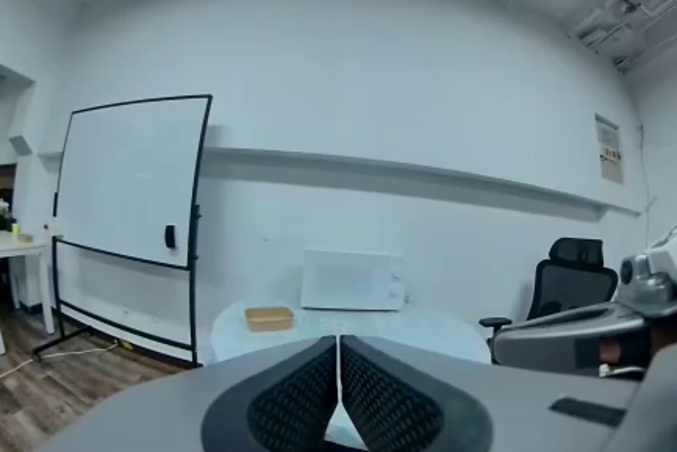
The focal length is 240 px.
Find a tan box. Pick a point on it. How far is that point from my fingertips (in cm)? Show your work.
Where the fingertips would meet: pixel (349, 331), depth ≈ 11.0 cm
Tan box: pixel (261, 319), depth ≈ 73.9 cm
Ahead = object depth − fingertip depth = 73.9 − 11.0 = 62.9 cm
Right of the fingertips ≈ -24.5 cm
Down from the fingertips ≈ 27.3 cm
Total distance = √(ahead² + right² + down²) = √(62.9² + (-24.5)² + 27.3²) = 72.8 cm
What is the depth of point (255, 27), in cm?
119.9
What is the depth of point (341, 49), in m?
1.200
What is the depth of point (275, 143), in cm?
120.1
